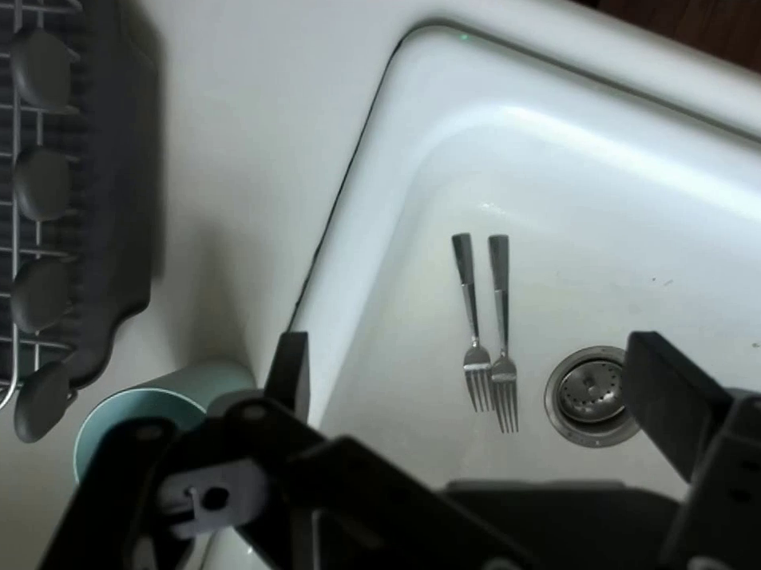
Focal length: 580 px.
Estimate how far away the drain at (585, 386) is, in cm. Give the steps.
True size ≈ 11.1 cm
Opposite edges: (579, 350), (597, 446)
Size in pixels = sqrt((597 - 579)^2 + (446 - 350)^2) = 98 px
Depth = focal length * true size / size in pixels = 580 * 11.1 / 98 = 65.7 cm
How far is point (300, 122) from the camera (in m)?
0.413
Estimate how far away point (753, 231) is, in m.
0.418
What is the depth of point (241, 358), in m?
0.438
